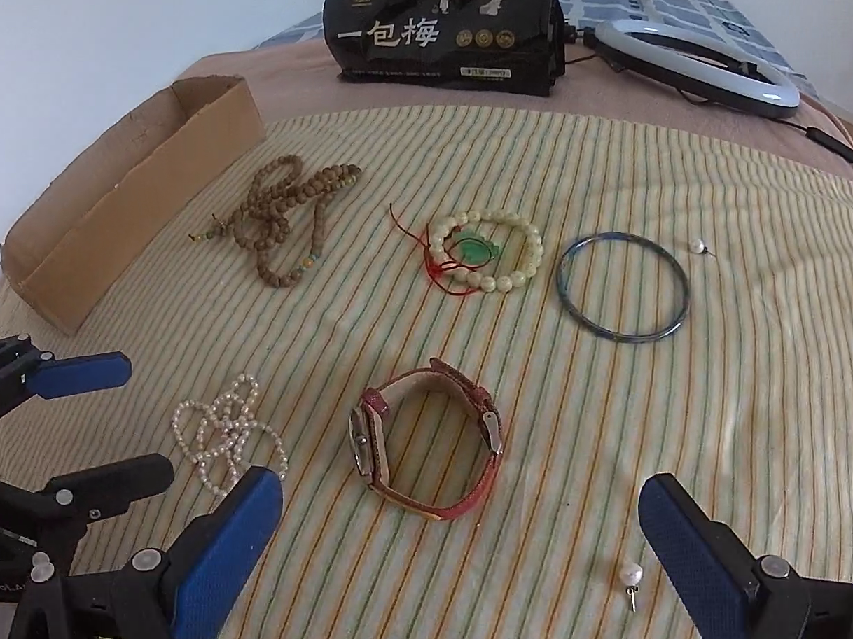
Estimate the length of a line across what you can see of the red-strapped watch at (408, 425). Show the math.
Real size ≈ 6.0 cm
Opposite edges: (361, 397), (493, 478)
Size in the image = √((493 - 361)² + (478 - 397)²) = 155 px
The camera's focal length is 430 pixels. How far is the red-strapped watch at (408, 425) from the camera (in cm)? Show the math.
Depth = focal length × real size / size in the image = 430 × 6.0 / 155 = 16.6 cm
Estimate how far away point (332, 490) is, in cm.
16.5
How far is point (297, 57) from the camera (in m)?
0.472
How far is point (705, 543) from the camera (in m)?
0.071
